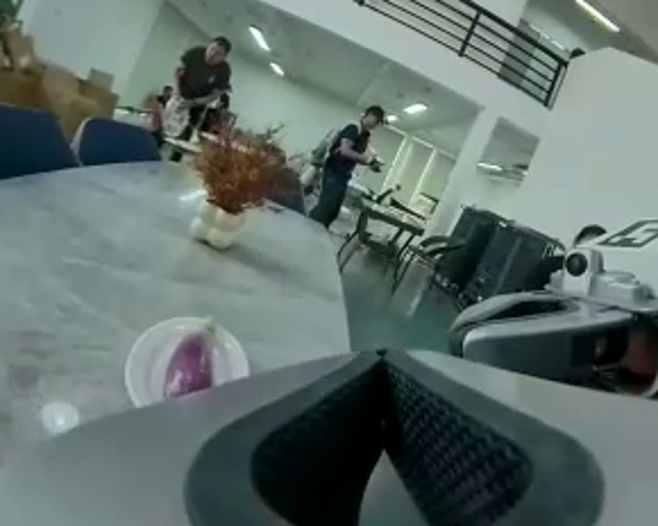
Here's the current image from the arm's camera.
### Please tell me the depth of the spot at (x=178, y=207) as seen from the camera. Answer in centimeters.
82 centimetres

### what depth is the spot at (x=429, y=275) at
Answer in centimeters.
406 centimetres

### Which one's further back, the spot at (x=69, y=307) or the spot at (x=557, y=214)?
the spot at (x=557, y=214)

